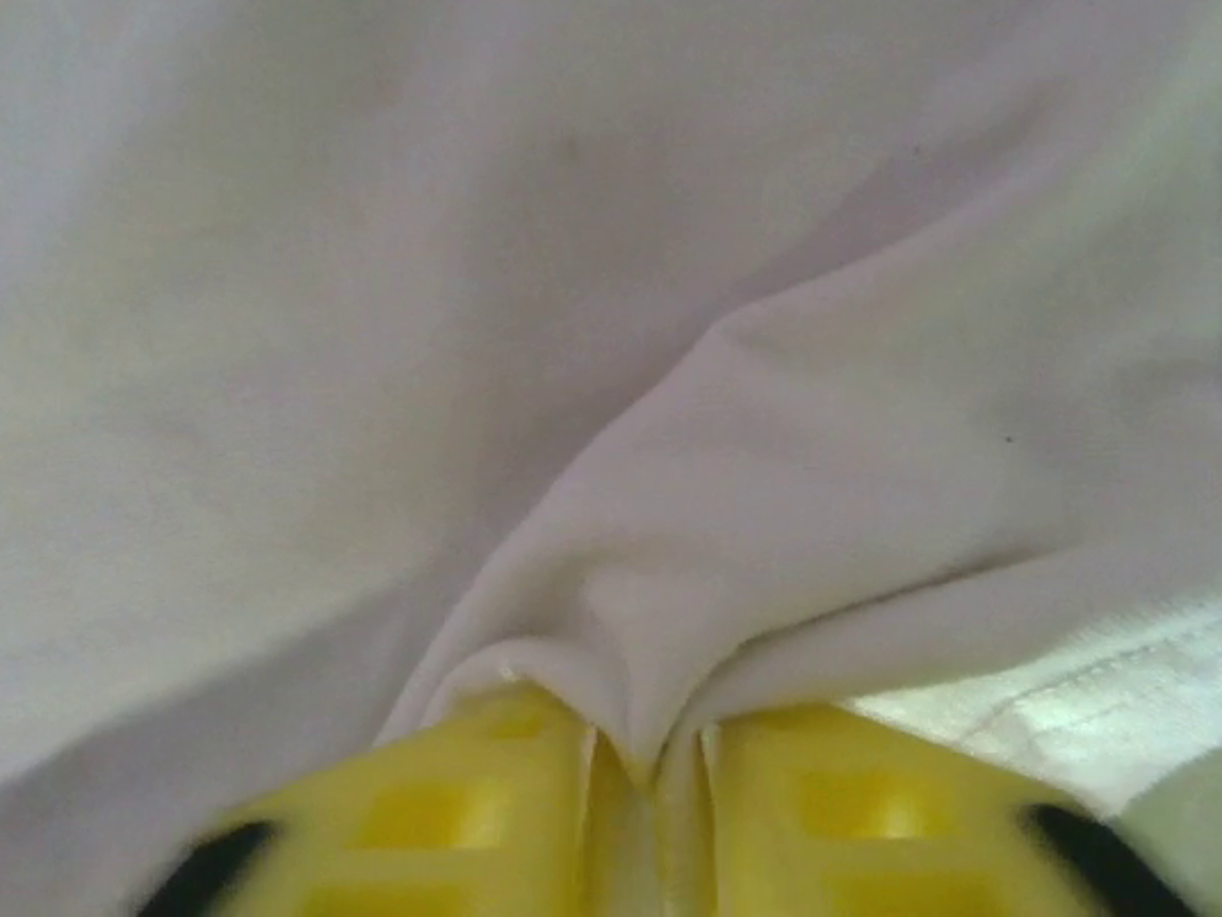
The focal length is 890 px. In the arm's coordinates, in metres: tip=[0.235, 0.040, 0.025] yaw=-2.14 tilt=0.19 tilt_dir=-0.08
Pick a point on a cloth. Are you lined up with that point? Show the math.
Cloth: at (685, 277)
Going straight down, the gripper lands at: (650, 718)
Offset right in the image ≈ 0.004 m
Offset up in the image ≈ 0.044 m
Image right, in the arm's axes = (cos(yaw), sin(yaw)) = (cos(-2.14), sin(-2.14)) = (-0.539, -0.842)
Image up, in the arm's axes = (-sin(yaw), cos(yaw)) = (0.842, -0.539)
Move = offset right × image right + offset up × image up = 0.004 × (-0.539, -0.842) + 0.044 × (0.842, -0.539) = (0.035, -0.027) m
Goal = tip + move = (0.235, 0.040) + (0.035, -0.027) = (0.270, 0.013) m
Length of the move = √(0.035² + (-0.027)²) = 0.044 m
Lined up (within 0.02 m)? 0.044 ≥ 0.02, so no
